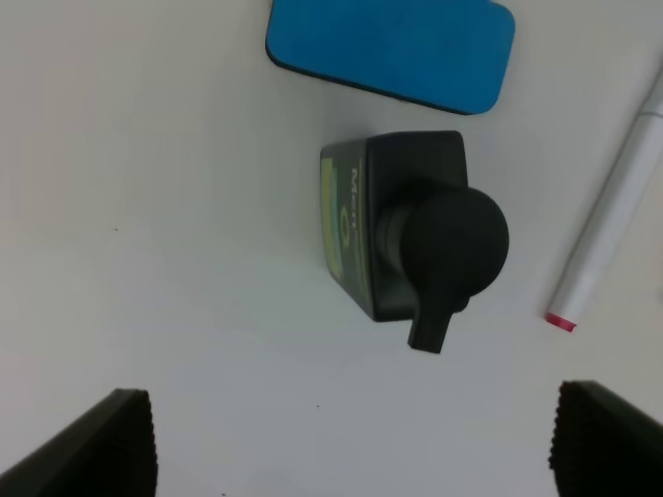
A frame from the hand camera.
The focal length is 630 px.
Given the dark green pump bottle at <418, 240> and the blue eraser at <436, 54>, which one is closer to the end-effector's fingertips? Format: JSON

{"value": "dark green pump bottle"}

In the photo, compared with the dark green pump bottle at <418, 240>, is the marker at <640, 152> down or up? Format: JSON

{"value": "up"}

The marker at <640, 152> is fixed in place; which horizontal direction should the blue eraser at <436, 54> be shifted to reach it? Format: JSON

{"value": "right"}

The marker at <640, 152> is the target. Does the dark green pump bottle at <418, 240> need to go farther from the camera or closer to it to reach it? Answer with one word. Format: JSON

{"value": "farther"}

